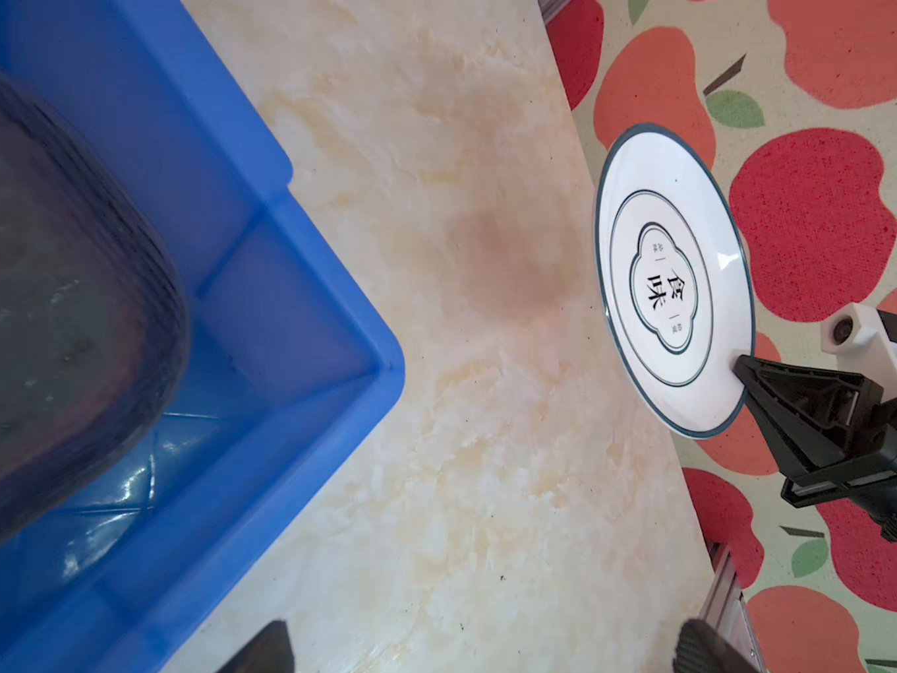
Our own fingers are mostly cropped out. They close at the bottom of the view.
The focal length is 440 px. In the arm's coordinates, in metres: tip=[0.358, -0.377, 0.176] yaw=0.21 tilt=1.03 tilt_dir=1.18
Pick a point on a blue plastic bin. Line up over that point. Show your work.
Blue plastic bin: at (2, 625)
Going straight down, the gripper lands at: (244, 592)
Offset right in the image ~ -0.076 m
Offset up in the image ~ -0.005 m
Image right, in the arm's axes = (cos(yaw), sin(yaw)) = (cos(0.21), sin(0.21)) = (0.978, 0.208)
Image up, in the arm's axes = (-sin(yaw), cos(yaw)) = (-0.208, 0.978)
Move = offset right * image right + offset up * image up = -0.076 * (0.978, 0.208) + (-0.005) * (-0.208, 0.978) = (-0.073, -0.021) m
Target = tip + move = (0.358, -0.377) + (-0.073, -0.021) = (0.285, -0.398) m
Distance to move = sqrt((-0.073)**2 + (-0.021)**2) = 0.076 m
Already lined up (within 0.02 m)? 0.076 >= 0.02, so no
